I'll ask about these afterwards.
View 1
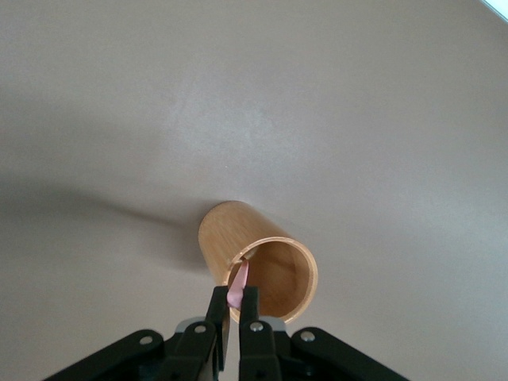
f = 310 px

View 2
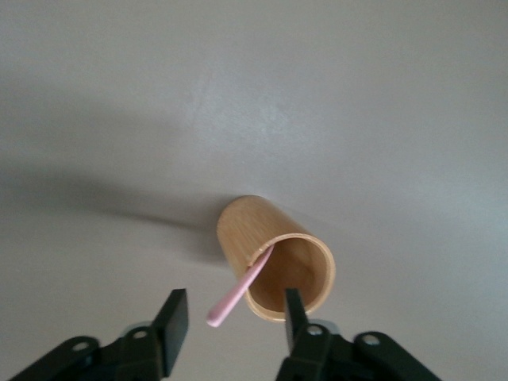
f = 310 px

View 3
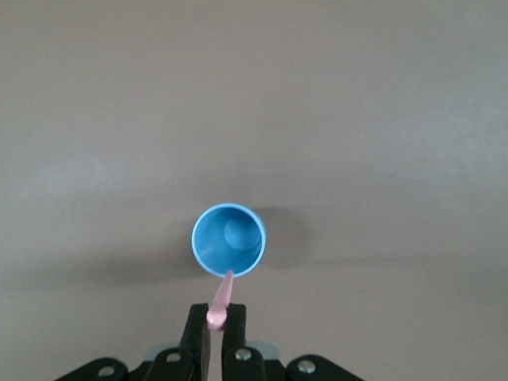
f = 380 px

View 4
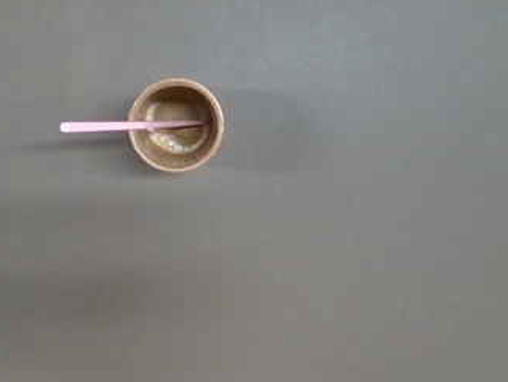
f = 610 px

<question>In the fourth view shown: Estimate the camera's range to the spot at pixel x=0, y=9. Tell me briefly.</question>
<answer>59.9 centimetres, roughly.</answer>
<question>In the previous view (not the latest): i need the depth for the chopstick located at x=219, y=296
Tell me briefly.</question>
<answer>Close to 16.3 centimetres.</answer>
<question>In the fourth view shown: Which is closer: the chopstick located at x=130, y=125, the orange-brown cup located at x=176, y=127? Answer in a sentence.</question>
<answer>The closer one is the chopstick.</answer>
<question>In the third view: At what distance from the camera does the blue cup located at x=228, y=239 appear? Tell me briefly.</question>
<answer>Maybe 47.8 centimetres.</answer>
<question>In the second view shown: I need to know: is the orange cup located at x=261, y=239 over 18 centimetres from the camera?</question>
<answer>Yes.</answer>
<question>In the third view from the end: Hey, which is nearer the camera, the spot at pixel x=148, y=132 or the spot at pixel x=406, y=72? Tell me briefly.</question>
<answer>Looks like the spot at pixel x=148, y=132.</answer>
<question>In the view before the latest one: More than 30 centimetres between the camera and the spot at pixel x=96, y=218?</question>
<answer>Yes.</answer>
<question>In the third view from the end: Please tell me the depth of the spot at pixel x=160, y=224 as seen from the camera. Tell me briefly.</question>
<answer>33.4 centimetres.</answer>
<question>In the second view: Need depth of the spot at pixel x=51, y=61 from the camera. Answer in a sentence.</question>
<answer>The depth is 27.3 centimetres.</answer>
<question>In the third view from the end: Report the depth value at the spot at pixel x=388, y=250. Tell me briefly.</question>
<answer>42.6 centimetres.</answer>
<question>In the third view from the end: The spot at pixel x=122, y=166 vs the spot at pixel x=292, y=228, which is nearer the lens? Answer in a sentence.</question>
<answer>The closer one is the spot at pixel x=292, y=228.</answer>
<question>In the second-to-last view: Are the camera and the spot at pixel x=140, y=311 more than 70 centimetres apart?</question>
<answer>No.</answer>
